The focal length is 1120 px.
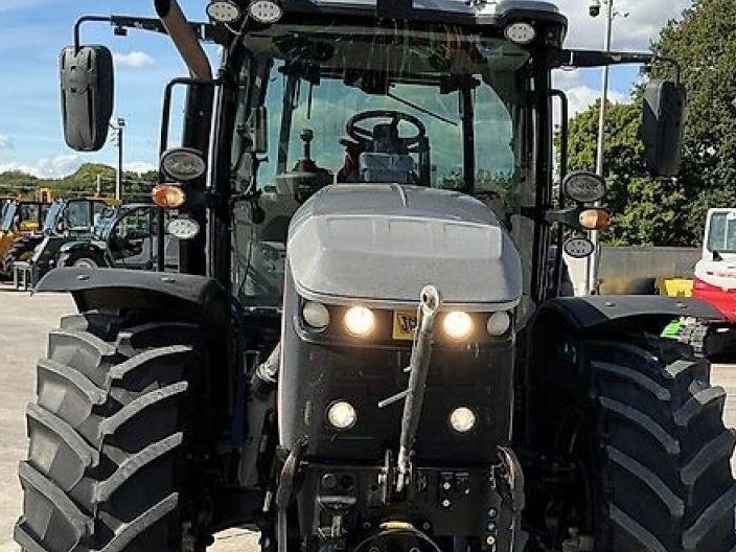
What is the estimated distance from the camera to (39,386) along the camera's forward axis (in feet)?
12.4

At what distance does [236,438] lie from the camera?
4.19 metres

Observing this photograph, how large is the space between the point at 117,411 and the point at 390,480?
0.88 metres

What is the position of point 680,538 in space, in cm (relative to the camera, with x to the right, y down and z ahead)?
(97, 82, 337)

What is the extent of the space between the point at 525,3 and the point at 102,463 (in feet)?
7.54

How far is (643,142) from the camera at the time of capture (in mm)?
4586

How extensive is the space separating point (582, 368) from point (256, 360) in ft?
4.15

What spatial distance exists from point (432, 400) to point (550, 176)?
1.72m

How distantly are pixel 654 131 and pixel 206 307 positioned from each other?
1974mm

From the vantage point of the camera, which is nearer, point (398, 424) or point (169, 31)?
point (398, 424)

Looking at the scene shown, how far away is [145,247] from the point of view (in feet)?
71.1

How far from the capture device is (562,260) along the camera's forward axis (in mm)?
5144

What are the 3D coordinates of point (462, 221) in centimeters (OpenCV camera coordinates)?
(29, -17, 345)

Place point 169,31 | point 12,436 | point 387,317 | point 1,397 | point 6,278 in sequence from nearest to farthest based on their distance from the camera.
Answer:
point 387,317 → point 169,31 → point 12,436 → point 1,397 → point 6,278

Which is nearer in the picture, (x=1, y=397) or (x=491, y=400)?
(x=491, y=400)

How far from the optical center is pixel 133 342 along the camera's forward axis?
12.2 ft

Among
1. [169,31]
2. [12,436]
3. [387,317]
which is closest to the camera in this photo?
[387,317]

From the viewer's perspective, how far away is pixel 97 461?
339 centimetres

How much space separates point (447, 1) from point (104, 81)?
1342 mm

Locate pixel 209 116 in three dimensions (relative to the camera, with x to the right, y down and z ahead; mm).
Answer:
(-635, -643, 4637)

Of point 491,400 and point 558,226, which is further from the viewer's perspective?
point 558,226

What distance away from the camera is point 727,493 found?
349 cm

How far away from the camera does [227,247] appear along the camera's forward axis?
4.55 metres
